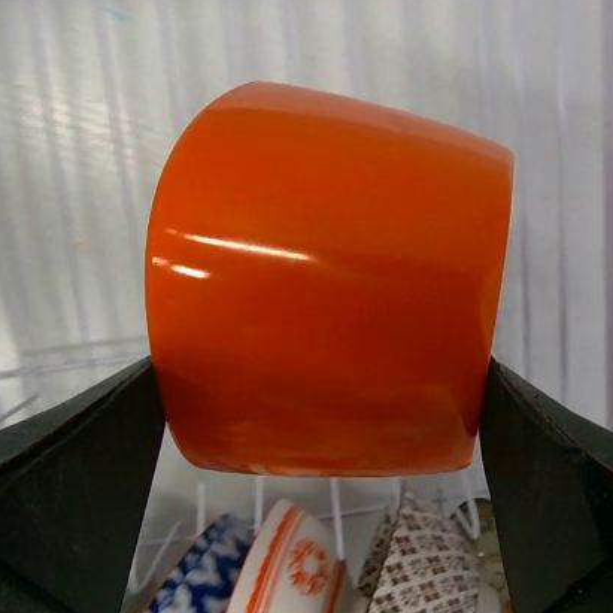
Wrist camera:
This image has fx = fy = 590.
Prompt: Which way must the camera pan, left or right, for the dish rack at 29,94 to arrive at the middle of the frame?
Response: Left

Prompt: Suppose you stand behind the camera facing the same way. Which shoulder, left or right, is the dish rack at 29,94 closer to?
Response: Left

